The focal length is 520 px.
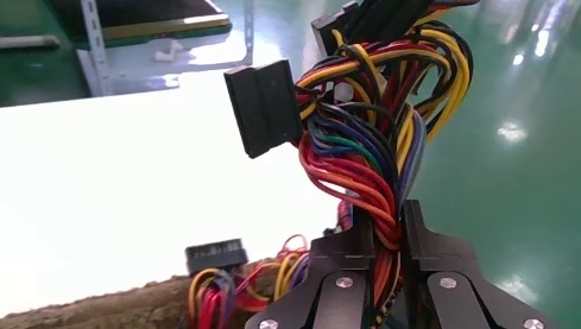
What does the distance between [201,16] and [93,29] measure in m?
0.399

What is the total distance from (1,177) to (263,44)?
213.3 centimetres

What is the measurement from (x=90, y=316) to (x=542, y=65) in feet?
10.155

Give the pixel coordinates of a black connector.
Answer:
[261, 108]

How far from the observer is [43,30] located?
2.647 meters

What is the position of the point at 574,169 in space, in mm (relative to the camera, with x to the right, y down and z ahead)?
(1241, 16, 2140)

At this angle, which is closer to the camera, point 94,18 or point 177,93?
point 177,93

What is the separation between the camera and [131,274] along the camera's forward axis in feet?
2.297

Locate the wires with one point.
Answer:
(380,139)

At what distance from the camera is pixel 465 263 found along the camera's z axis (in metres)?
0.117

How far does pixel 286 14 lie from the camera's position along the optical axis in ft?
10.433

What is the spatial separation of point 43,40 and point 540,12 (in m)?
3.107

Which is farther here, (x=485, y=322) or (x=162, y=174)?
(x=162, y=174)

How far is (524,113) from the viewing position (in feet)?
8.155

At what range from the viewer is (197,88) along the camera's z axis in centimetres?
108.4

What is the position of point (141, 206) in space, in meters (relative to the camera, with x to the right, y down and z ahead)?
(-0.220, 0.064, 0.807)

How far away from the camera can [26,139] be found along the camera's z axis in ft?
3.070

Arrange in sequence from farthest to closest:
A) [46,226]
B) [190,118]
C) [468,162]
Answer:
[468,162] → [190,118] → [46,226]

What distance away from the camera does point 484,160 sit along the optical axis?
2156 millimetres
